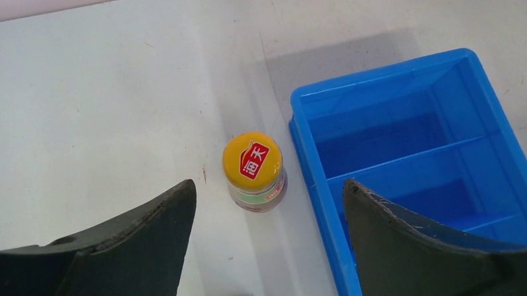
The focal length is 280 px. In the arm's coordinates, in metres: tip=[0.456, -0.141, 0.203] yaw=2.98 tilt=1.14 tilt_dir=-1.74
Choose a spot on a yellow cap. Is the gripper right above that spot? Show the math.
Yellow cap: at (252, 163)
Where the gripper would land: (268, 186)
Gap right in the image ≈ -0.009 m
Gap up in the image ≈ 0.011 m
Image right, in the arm's axes = (cos(yaw), sin(yaw)) = (cos(2.98), sin(2.98)) = (-0.987, 0.161)
Image up, in the arm's axes = (-sin(yaw), cos(yaw)) = (-0.161, -0.987)
Move = gap right × image right + gap up × image up = -0.009 × (-0.987, 0.161) + 0.011 × (-0.161, -0.987) = (0.007, -0.012) m
Goal = tip + move = (0.456, -0.141) + (0.007, -0.012) = (0.463, -0.153) m
Distance to move = √(0.007² + (-0.012)²) = 0.014 m
Lined up (within 0.02 m)? 0.014 < 0.02, so yes
